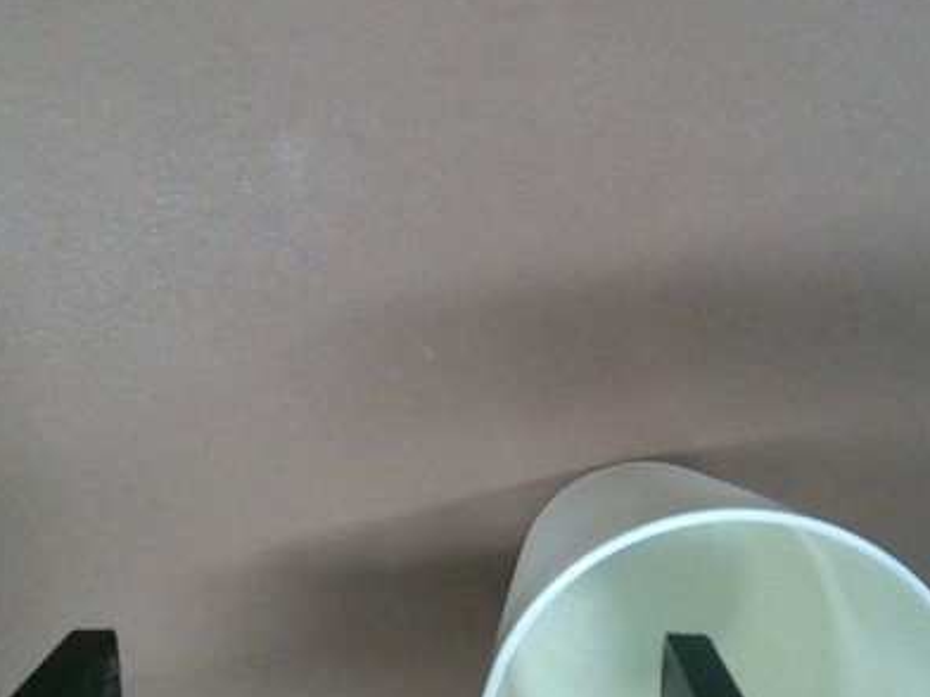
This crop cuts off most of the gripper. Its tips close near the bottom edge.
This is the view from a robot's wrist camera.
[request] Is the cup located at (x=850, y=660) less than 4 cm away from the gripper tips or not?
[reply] no
